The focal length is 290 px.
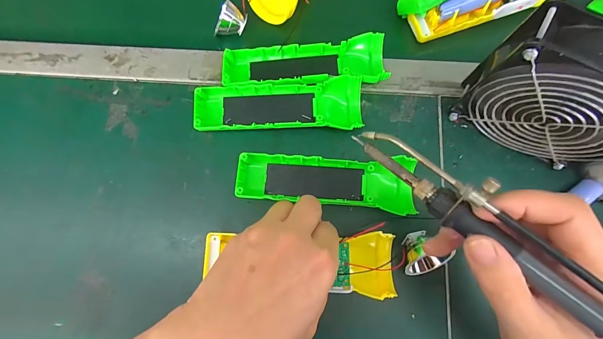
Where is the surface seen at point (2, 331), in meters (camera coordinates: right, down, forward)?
(-0.269, 0.146, 0.265)

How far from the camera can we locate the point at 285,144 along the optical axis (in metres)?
0.300

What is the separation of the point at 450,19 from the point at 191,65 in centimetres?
27.9

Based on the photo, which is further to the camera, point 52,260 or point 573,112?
point 52,260

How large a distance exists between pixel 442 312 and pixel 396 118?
184 mm

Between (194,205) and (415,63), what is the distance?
27.0 centimetres

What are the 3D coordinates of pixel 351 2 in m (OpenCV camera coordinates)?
(0.061, -0.205, 0.360)

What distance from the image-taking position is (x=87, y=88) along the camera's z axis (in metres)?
0.311

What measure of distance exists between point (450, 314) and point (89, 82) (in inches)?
16.57

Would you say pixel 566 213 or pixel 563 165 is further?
pixel 563 165

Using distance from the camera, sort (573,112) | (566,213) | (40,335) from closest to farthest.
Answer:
(566,213)
(573,112)
(40,335)

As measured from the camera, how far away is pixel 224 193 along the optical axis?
0.287 metres

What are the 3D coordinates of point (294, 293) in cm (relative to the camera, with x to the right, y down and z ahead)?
(-0.4, 6.7, 16.0)

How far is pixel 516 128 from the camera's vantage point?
258 millimetres

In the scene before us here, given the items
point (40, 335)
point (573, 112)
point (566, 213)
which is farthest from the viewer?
point (40, 335)

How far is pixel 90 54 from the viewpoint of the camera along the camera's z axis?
32.1cm

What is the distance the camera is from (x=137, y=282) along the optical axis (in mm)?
268

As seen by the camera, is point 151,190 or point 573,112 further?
point 151,190

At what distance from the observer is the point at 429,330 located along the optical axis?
25.7 cm

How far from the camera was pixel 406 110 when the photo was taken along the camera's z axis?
302 mm

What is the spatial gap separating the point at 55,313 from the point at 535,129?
1.464ft

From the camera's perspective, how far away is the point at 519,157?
11.34 inches

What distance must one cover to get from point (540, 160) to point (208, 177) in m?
0.322
